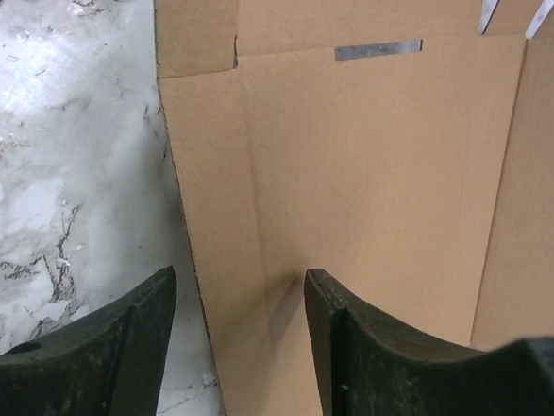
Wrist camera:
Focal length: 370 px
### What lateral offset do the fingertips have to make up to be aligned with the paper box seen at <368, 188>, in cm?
6 cm right

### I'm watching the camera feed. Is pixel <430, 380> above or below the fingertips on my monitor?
below

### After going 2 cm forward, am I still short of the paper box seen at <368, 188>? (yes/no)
yes

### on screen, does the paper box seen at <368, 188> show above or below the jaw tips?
above

